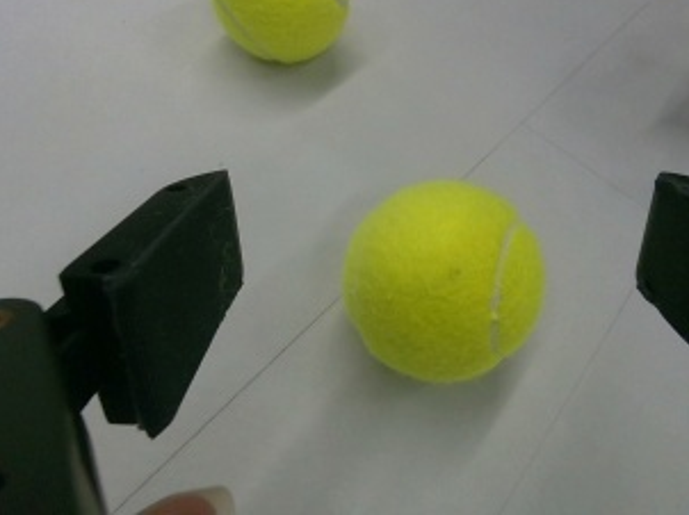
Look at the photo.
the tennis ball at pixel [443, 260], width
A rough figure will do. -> 6 centimeters
